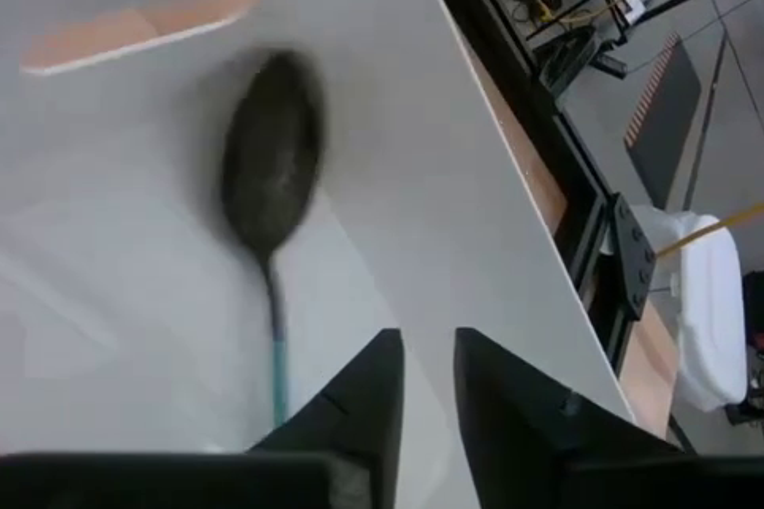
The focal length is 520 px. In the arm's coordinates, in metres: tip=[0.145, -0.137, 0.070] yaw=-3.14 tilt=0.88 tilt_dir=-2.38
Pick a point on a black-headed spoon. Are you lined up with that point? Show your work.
Black-headed spoon: at (271, 148)
Going straight down, the gripper lands at: (245, 351)
Gap right in the picture ≈ -0.008 m, ignoring height (the point only appears right of the landing spot because of the viewpoint)
Gap up in the picture ≈ 0.062 m
Picture right, in the arm's axes = (cos(yaw), sin(yaw)) = (cos(-3.14), sin(-3.14)) = (-1.000, -0.002)
Picture up, in the arm's axes = (-sin(yaw), cos(yaw)) = (0.002, -1.000)
Move = gap right × picture right + gap up × picture up = -0.008 × (-1.000, -0.002) + 0.062 × (0.002, -1.000) = (0.008, -0.062) m
Target = tip + move = (0.145, -0.137) + (0.008, -0.062) = (0.153, -0.199) m
Distance to move = √(0.008² + (-0.062)²) = 0.063 m
Lined up (within 0.02 m)? 0.063 ≥ 0.02, so no
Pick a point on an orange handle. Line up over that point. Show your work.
Orange handle: at (138, 27)
Going straight down, the gripper lands at: (245, 351)
Gap right in the picture ≈ -0.043 m
Gap up in the picture ≈ 0.104 m
Picture right, in the arm's axes = (cos(yaw), sin(yaw)) = (cos(-3.14), sin(-3.14)) = (-1.000, -0.002)
Picture up, in the arm's axes = (-sin(yaw), cos(yaw)) = (0.002, -1.000)
Move = gap right × picture right + gap up × picture up = -0.043 × (-1.000, -0.002) + 0.104 × (0.002, -1.000) = (0.043, -0.104) m
Target = tip + move = (0.145, -0.137) + (0.043, -0.104) = (0.188, -0.241) m
Distance to move = √(0.043² + (-0.104)²) = 0.113 m
Already lined up (within 0.02 m)? 0.113 ≥ 0.02, so no
